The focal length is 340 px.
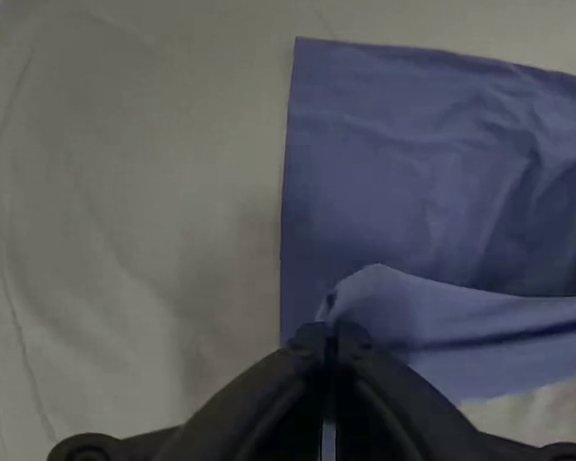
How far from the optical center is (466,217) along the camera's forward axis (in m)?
0.242

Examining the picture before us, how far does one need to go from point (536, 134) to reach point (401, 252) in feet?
0.670

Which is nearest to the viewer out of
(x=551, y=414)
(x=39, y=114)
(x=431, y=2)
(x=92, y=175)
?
(x=551, y=414)

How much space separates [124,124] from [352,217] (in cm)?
23.7

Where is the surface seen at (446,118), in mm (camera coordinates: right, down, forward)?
(151, -105, 289)

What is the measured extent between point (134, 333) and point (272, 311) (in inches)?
3.85

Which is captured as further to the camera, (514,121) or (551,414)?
(514,121)

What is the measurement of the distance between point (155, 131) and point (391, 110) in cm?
22.5

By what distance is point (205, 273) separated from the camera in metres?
0.235

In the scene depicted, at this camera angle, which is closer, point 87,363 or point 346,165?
point 87,363

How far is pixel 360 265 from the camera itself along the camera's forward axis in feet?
0.753

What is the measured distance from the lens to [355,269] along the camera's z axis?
22.9cm

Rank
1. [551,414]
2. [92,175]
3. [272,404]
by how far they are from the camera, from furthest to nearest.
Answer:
[92,175] → [551,414] → [272,404]

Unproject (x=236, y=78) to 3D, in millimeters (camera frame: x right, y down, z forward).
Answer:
(-56, -155, 328)

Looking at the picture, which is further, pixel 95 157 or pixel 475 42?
pixel 475 42

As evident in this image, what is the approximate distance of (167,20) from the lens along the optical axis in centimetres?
40.0

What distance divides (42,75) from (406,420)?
1.726 ft

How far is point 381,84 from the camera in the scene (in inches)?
12.41

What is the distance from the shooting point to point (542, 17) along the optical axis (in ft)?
1.427

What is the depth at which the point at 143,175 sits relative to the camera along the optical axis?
0.900 ft

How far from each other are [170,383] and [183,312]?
0.159 feet

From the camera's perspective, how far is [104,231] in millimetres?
252

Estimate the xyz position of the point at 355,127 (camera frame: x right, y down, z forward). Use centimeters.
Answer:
(5.9, -9.1, 28.8)
